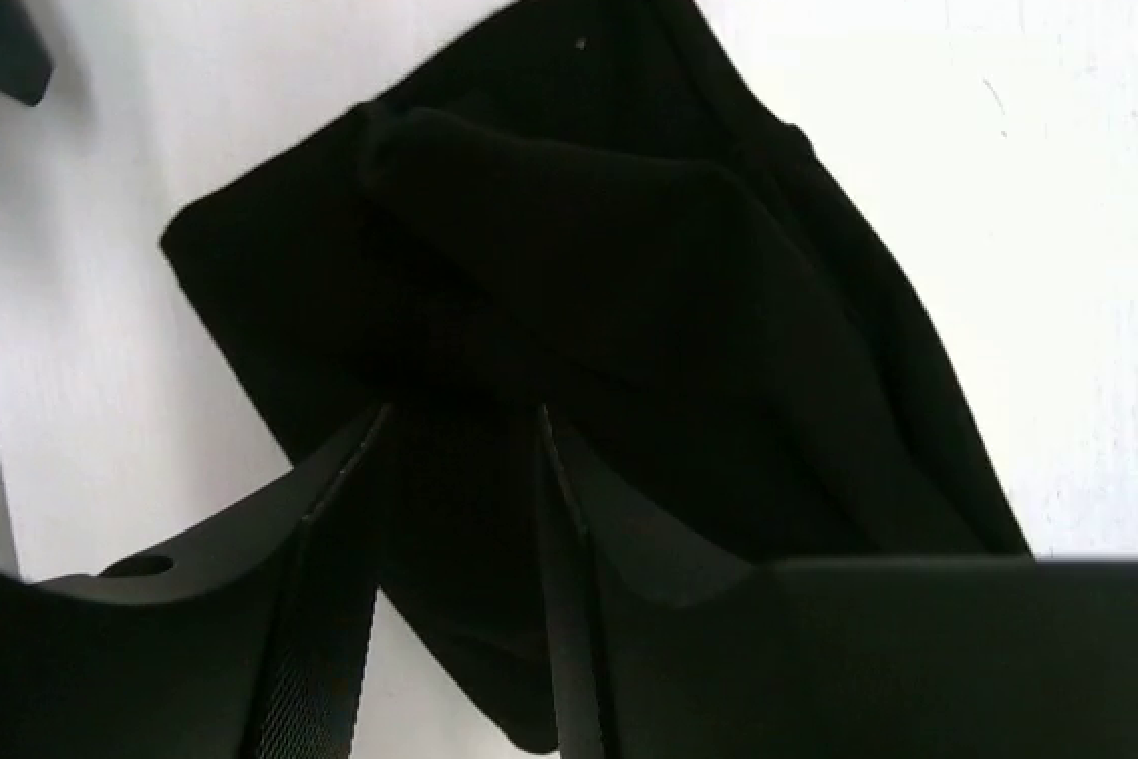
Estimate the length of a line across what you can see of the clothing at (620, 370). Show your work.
Actual span ≈ 13.5 cm
Opposite edges: (397, 511), (861, 219)
Apparent span = √((861 - 397)² + (511 - 219)²) = 548 px
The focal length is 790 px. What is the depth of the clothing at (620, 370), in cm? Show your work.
Depth = focal length · actual span / apparent span = 790 · 13.5 / 548 = 19.5 cm
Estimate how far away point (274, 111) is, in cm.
23.3
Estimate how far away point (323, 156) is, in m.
0.199
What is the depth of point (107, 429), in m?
0.248
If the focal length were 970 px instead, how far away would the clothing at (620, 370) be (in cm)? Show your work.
Depth = focal length · actual span / apparent span = 970 · 13.5 / 548 = 23.9 cm
